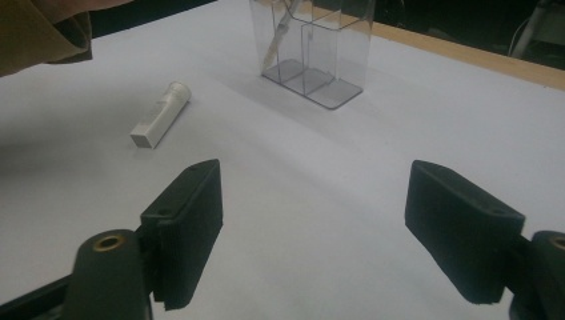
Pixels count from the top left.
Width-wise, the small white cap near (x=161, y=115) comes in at two centimetres.
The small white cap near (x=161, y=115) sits twenty-nine centimetres from the camera.
